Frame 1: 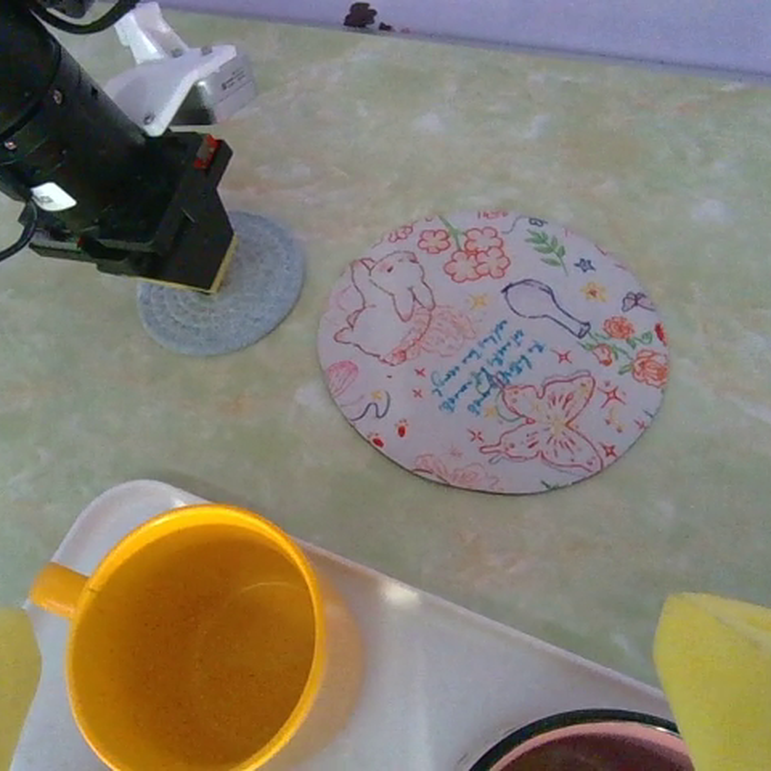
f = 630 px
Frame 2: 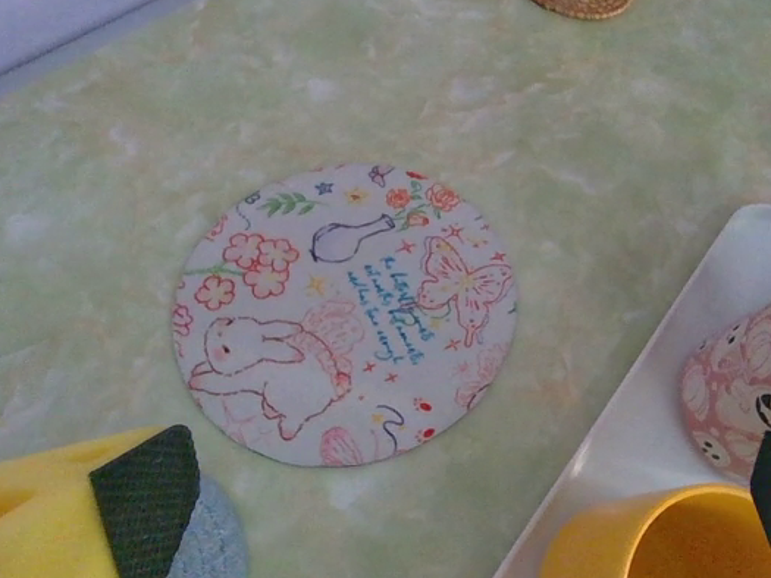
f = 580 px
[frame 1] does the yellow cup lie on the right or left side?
left

